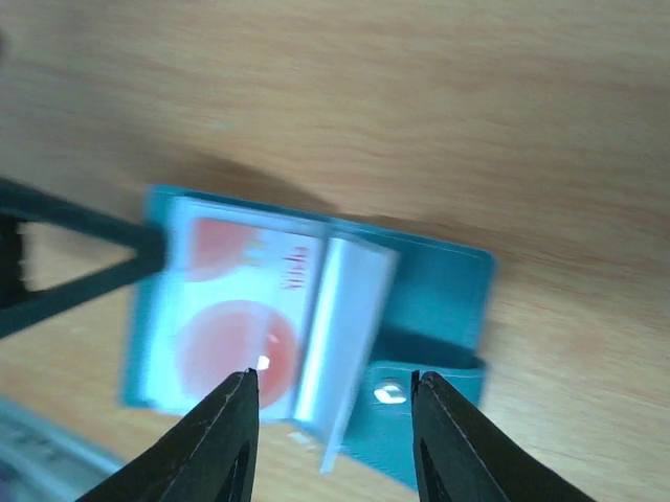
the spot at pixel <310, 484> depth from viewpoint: 20.4 cm
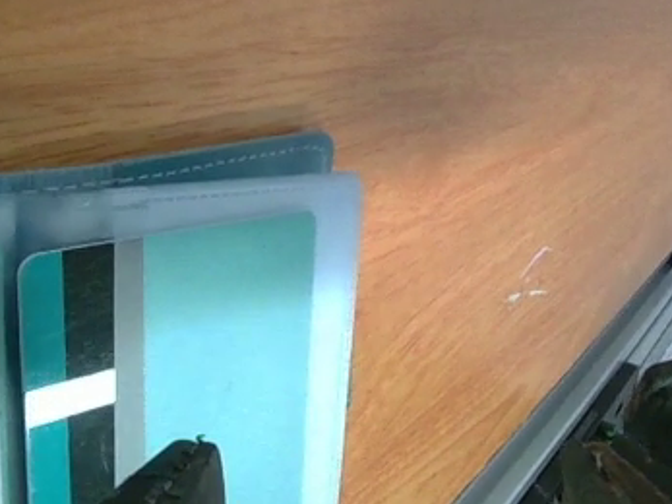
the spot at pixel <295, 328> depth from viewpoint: 14.8 cm
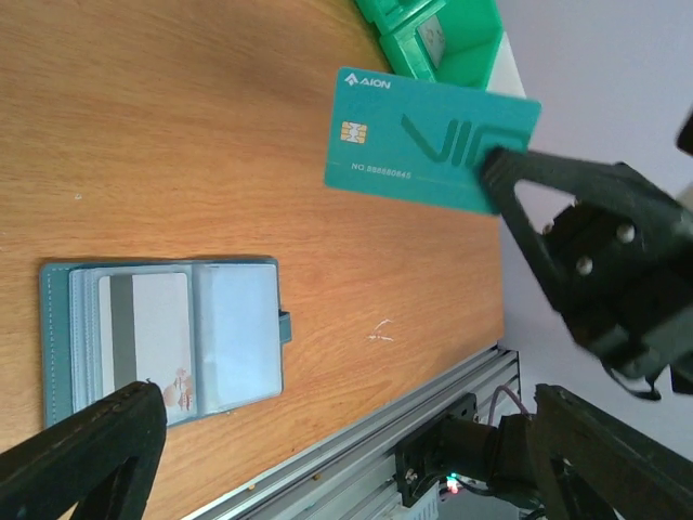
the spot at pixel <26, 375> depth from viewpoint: 20.7 cm
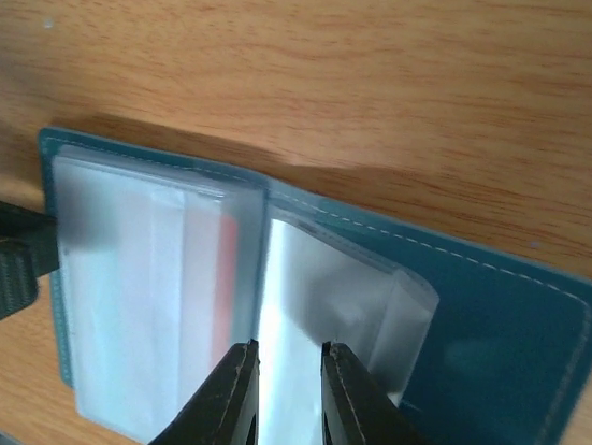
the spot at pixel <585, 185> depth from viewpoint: 8.5 cm
